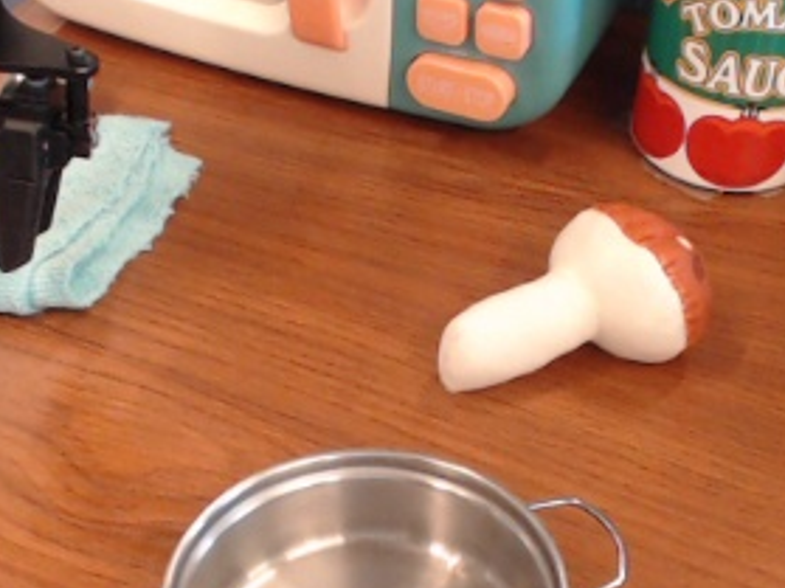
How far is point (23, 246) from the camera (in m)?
0.500
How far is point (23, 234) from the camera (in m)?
0.497
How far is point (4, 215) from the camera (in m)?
0.493
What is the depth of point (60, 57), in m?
0.474
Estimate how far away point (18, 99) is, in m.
0.478
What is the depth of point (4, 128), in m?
0.476
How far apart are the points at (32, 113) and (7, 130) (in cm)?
0.9
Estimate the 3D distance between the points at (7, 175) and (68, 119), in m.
0.024
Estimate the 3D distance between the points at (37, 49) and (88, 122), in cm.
2.4
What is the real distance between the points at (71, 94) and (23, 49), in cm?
1.8
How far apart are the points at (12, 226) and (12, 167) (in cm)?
2.0
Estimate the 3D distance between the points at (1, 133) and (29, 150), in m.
0.009
